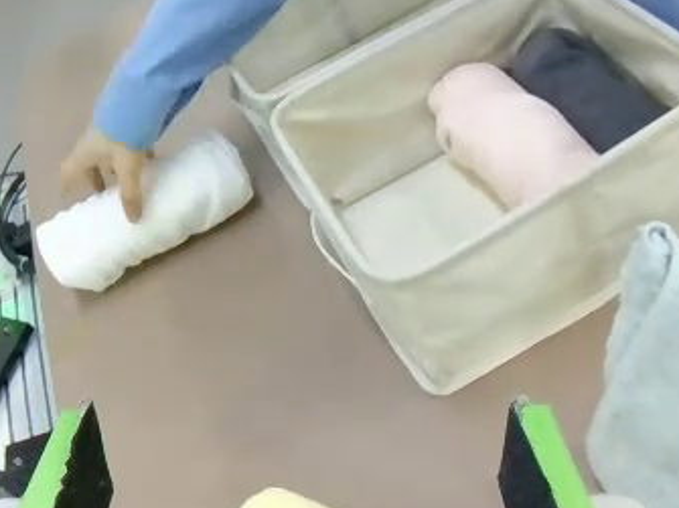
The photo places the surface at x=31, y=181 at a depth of 34.2 inches.
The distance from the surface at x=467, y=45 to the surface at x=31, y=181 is 22.6 inches.
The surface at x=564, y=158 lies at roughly 20.0 inches from the camera.
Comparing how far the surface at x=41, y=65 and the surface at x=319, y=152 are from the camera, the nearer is the surface at x=319, y=152.
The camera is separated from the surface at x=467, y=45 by 23.6 inches.
